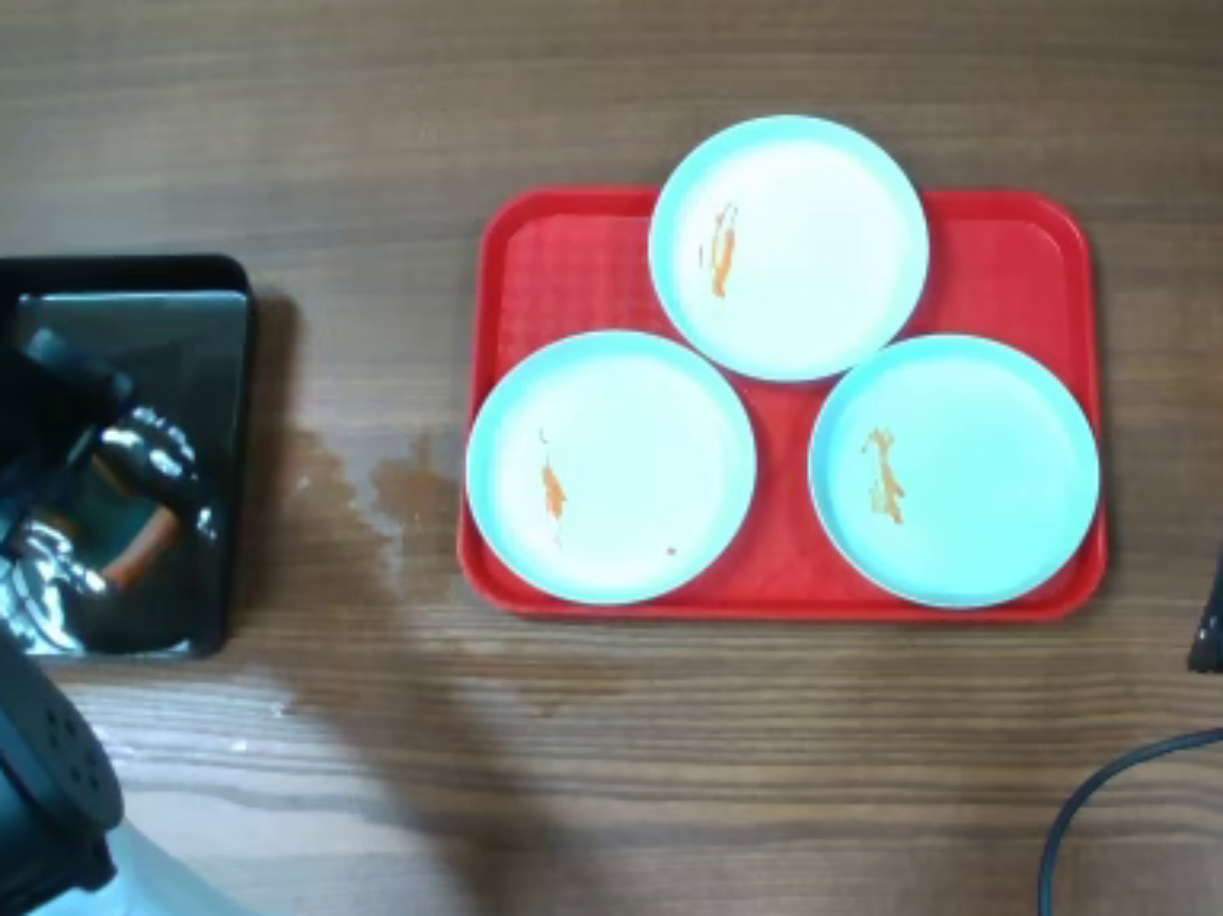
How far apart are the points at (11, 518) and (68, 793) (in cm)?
37.3
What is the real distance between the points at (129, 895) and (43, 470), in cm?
34.0
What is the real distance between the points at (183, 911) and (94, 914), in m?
0.062
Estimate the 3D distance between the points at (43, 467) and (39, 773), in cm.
36.9
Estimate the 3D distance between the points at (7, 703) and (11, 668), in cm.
2.3
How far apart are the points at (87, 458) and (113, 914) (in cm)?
36.3
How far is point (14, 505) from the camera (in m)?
0.796
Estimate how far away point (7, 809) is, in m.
0.475
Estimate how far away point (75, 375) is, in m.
0.831
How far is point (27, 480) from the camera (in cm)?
78.5
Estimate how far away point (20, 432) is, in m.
0.755
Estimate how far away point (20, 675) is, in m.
0.496
